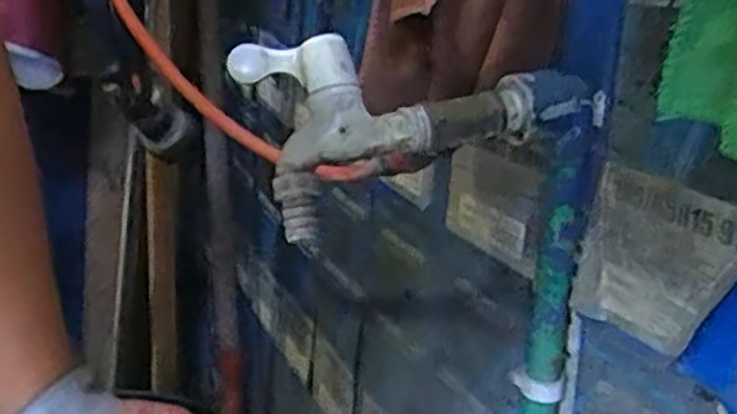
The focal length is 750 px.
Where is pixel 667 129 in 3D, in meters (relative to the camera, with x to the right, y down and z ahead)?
(0.146, -0.038, 0.368)

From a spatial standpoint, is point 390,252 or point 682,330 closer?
point 682,330

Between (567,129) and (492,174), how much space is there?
0.113m

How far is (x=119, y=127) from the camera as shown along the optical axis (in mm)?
1079

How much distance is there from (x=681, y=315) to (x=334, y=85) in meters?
0.211

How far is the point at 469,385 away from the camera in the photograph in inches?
22.59

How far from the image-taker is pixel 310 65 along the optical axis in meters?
0.371

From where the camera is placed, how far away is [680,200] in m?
0.378

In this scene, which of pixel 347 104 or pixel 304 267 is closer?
pixel 347 104

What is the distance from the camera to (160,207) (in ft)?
2.924

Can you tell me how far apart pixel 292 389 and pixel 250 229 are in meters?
0.231

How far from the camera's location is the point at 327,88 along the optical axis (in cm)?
36.7

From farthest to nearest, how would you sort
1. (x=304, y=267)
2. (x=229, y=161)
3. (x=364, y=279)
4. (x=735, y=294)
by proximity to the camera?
(x=229, y=161) → (x=304, y=267) → (x=364, y=279) → (x=735, y=294)

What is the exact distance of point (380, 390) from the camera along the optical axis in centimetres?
71.9

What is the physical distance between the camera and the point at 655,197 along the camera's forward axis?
0.392 metres

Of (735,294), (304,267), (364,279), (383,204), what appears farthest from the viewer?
(304,267)

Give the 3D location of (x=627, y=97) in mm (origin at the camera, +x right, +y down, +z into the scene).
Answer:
(137, -58, 398)

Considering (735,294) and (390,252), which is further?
(390,252)

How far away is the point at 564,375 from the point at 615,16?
0.222 meters

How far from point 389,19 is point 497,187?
160 millimetres

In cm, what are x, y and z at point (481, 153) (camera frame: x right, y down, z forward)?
(8.0, -3.8, 53.2)

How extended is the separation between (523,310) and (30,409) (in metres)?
0.303

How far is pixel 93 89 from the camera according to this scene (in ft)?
3.526
